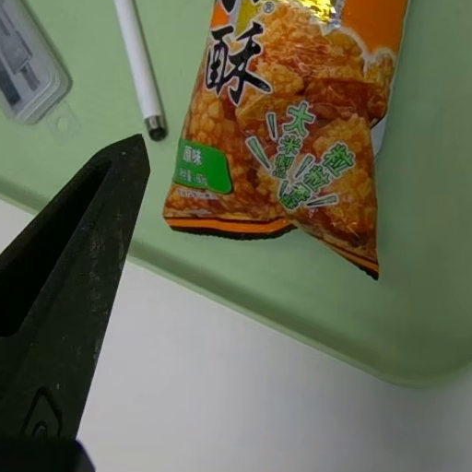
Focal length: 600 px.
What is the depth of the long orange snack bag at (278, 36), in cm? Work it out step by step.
True size ≈ 7.1 cm
Endpoints: (210, 24), (397, 57)
Size in pixels = √((397 - 210)² + (57 - 24)²) = 190 px
Distance = focal length · true size / size in pixels = 600 · 7.1 / 190 = 22.4 cm
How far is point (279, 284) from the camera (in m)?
0.256
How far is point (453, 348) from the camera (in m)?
0.231
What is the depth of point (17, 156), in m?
0.311
